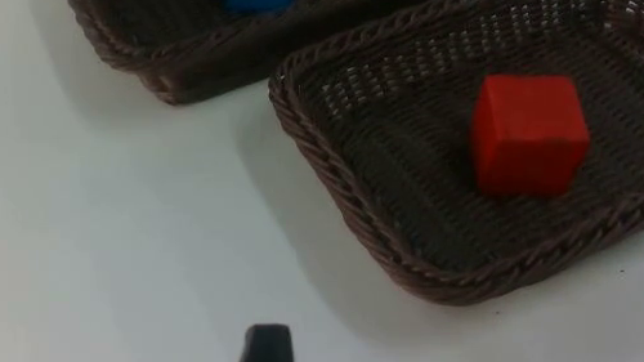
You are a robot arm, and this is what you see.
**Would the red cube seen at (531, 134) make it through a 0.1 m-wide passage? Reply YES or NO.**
YES

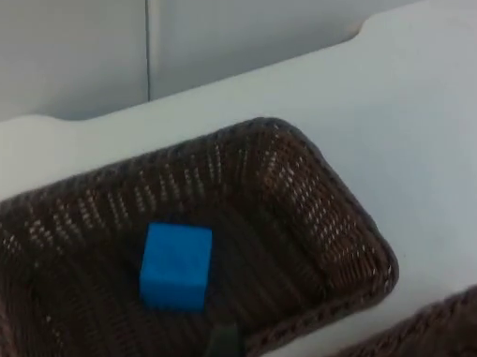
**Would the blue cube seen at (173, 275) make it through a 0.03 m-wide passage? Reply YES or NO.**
NO

